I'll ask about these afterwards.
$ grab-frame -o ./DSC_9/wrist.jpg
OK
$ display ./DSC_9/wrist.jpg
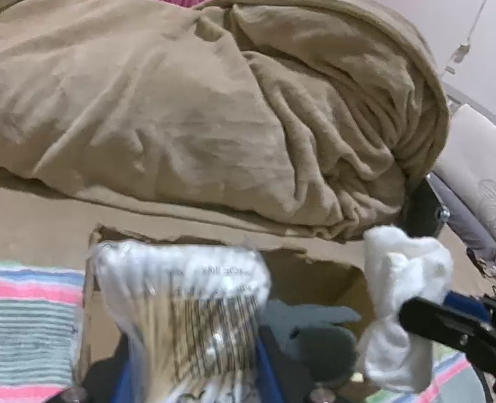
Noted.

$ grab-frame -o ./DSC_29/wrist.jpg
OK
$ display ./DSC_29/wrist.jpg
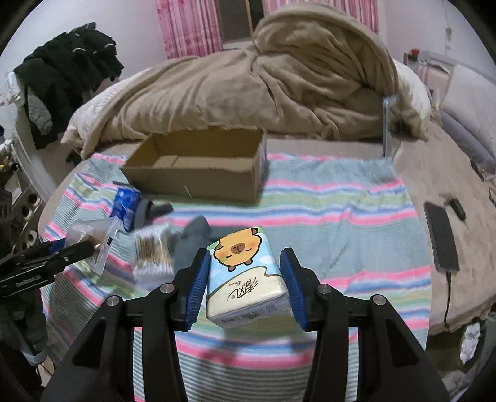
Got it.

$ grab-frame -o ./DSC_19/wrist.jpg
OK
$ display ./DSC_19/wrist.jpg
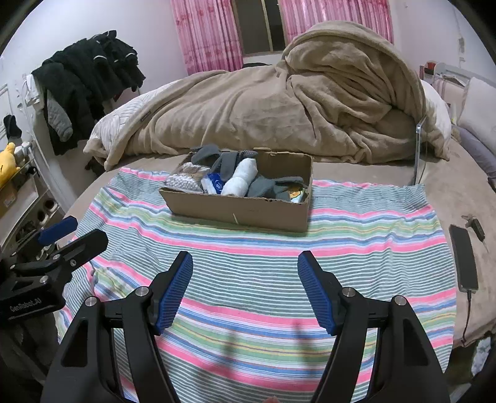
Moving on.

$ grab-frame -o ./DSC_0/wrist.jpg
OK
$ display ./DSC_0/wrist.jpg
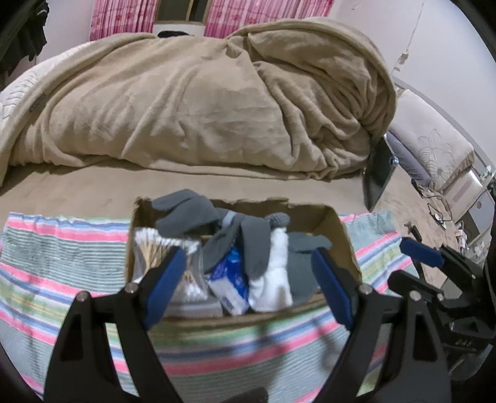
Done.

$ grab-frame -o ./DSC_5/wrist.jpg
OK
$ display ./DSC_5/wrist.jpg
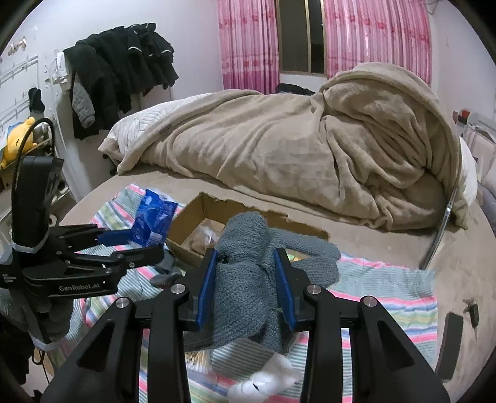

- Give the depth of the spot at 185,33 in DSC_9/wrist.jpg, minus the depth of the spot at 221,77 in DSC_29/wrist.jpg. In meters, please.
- 0.077 m
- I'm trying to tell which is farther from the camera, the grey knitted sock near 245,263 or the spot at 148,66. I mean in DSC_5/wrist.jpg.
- the spot at 148,66
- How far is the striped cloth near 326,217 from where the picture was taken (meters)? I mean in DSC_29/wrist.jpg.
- approx. 0.246 m
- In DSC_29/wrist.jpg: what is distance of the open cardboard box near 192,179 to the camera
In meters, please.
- approx. 0.273 m
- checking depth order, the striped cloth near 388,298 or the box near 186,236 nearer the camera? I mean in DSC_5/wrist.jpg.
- the striped cloth
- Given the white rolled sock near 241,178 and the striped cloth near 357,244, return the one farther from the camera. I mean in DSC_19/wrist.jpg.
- the white rolled sock
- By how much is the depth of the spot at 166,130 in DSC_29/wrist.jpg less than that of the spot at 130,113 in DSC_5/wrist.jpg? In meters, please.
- 0.810 m
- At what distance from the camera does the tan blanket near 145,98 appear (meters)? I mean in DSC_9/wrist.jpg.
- approx. 0.343 m
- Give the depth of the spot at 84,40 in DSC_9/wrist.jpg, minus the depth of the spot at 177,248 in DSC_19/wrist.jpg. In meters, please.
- 0.075 m
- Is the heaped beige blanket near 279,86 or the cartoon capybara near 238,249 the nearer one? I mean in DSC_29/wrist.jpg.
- the cartoon capybara
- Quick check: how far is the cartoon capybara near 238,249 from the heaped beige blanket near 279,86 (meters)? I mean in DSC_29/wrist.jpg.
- approx. 0.445 m
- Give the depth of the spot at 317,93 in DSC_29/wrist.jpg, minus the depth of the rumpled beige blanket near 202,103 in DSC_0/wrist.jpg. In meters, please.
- 0.116 m
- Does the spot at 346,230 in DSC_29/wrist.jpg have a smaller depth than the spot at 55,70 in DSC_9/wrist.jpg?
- yes
